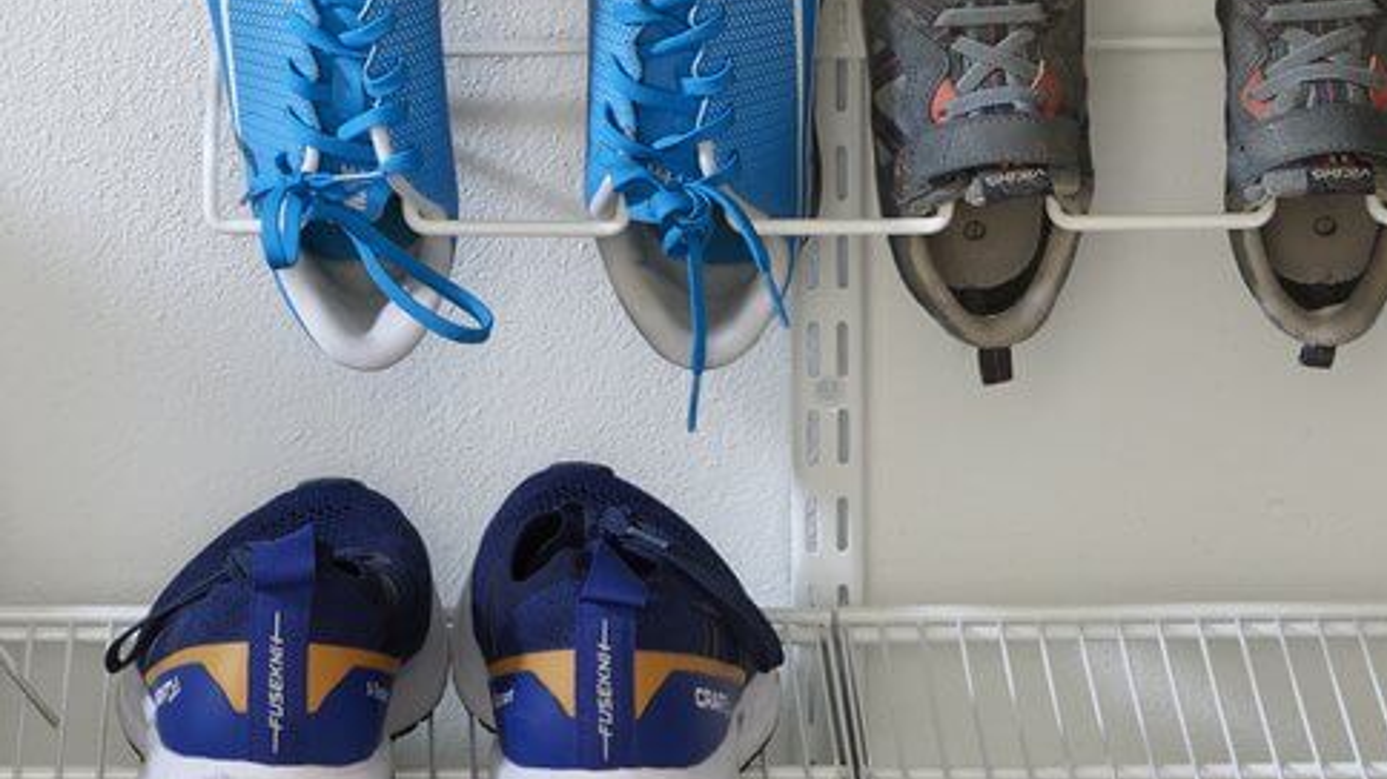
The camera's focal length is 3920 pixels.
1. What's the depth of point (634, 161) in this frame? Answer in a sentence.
It's about 1.4 meters away.
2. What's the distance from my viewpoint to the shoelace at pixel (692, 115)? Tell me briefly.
About 1.4 meters from the camera.
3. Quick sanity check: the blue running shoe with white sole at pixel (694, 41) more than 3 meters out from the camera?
no
